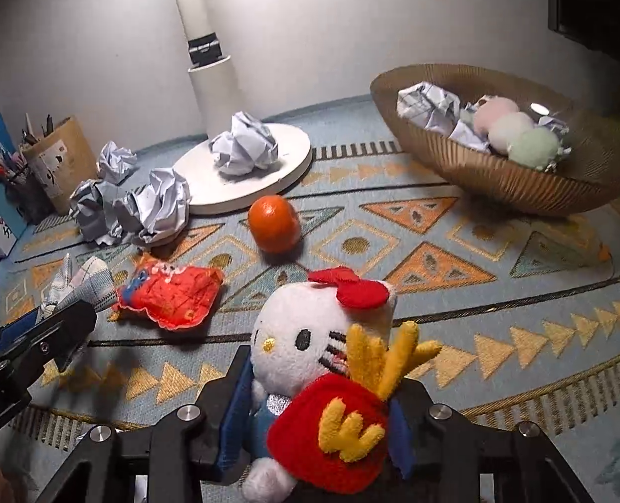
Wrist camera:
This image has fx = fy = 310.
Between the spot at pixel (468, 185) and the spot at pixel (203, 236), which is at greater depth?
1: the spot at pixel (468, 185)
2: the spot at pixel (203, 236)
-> 2: the spot at pixel (203, 236)
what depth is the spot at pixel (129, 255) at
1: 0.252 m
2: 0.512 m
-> 1: 0.252 m
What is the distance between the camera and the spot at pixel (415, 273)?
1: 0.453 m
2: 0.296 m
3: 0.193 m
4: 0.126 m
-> 3: 0.193 m
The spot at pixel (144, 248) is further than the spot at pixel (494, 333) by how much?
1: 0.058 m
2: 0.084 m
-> 2: 0.084 m
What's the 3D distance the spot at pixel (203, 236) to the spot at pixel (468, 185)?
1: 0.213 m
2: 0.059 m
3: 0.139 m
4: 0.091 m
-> 1: 0.213 m
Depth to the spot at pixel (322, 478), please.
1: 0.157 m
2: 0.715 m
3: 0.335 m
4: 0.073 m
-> 4: 0.073 m
